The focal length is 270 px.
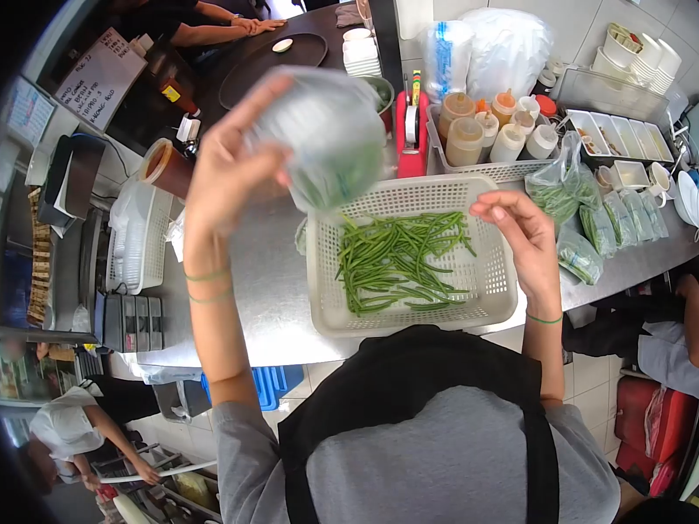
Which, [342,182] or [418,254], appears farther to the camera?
[418,254]

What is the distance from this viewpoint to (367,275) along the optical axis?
0.535 m

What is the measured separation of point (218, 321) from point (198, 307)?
0.027m

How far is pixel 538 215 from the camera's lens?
0.212 metres

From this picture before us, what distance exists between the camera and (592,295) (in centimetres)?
42.1

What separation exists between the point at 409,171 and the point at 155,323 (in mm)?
842

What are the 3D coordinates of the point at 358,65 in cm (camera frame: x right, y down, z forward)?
(0.5, -46.1, 50.7)

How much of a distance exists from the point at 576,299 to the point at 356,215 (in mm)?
526

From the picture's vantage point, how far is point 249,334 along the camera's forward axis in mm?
598

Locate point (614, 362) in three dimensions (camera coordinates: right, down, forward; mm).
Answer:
(1698, 668, 1000)

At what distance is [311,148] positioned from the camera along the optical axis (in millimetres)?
235

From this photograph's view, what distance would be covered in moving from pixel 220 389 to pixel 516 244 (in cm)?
37.6

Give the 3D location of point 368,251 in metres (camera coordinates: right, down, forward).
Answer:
(0.037, -0.021, 0.528)

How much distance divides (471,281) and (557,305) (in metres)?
0.268

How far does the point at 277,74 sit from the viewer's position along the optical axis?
0.174 m

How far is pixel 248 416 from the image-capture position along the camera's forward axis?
256 mm

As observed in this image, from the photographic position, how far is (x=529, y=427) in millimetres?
151

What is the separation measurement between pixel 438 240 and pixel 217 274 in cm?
42.1

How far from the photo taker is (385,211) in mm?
543
